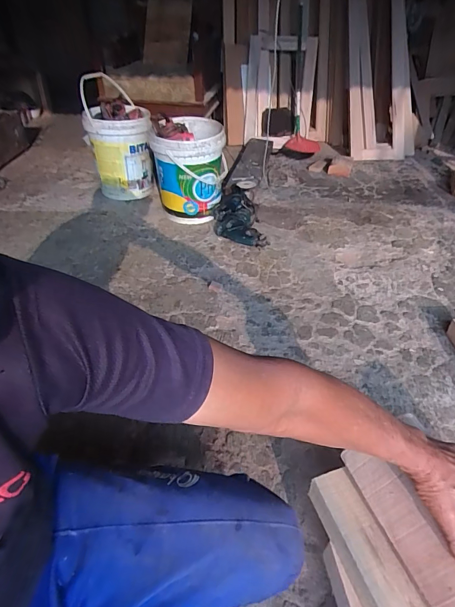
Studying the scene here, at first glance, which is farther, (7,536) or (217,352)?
(7,536)

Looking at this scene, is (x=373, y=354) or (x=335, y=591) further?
(x=373, y=354)

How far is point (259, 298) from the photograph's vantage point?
1.27 m

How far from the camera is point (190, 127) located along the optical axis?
1.55m

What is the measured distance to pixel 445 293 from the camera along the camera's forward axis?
1.30 m

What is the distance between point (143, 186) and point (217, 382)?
1.64 metres

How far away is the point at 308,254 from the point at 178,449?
0.93 m

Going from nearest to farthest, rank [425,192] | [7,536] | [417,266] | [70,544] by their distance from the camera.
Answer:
[7,536]
[70,544]
[417,266]
[425,192]

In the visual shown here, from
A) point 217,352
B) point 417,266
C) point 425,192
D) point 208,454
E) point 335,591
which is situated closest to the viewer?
point 217,352

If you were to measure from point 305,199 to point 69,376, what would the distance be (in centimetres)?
177.2

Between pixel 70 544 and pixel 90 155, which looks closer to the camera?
pixel 70 544

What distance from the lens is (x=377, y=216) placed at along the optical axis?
169.9cm

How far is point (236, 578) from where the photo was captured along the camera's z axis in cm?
44.2

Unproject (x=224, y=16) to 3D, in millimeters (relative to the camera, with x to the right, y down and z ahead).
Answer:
(-20, -1684, 2146)

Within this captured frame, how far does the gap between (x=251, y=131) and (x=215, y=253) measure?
4.367 feet

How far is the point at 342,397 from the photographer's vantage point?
14.94 inches

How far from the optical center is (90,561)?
17.01 inches

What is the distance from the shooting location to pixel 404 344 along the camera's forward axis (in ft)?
3.59

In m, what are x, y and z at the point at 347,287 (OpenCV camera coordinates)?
(0.433, -0.058, 1.321)

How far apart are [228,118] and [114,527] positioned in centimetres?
241.9

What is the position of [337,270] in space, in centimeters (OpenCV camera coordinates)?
(42.2, -12.6, 140.1)

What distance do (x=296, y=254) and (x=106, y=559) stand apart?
1208 millimetres

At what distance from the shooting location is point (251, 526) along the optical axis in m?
0.46
